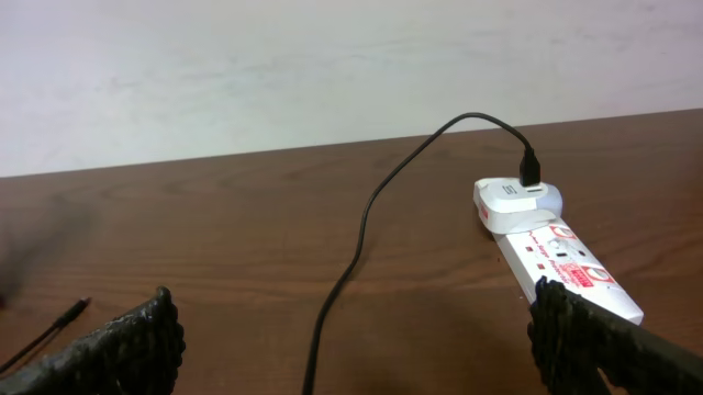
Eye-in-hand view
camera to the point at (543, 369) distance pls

87 mm

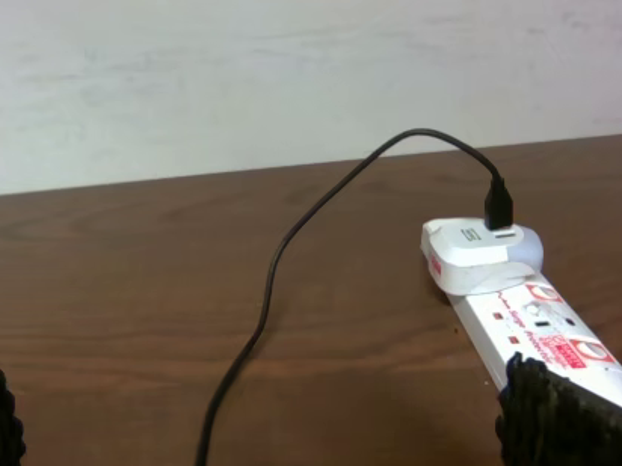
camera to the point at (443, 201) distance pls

510 mm

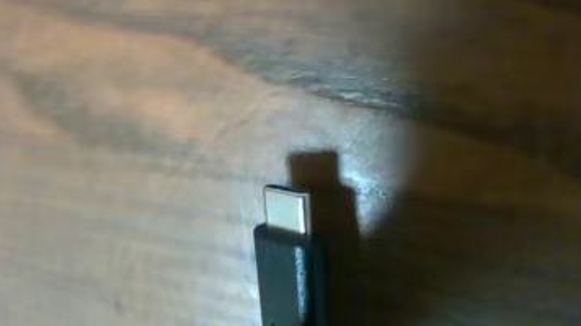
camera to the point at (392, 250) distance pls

80 mm

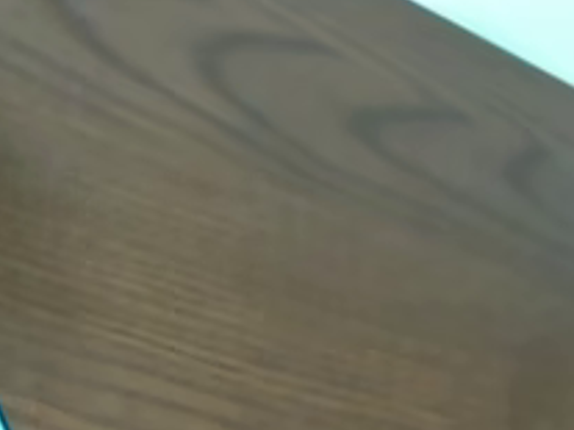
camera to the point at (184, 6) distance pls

478 mm

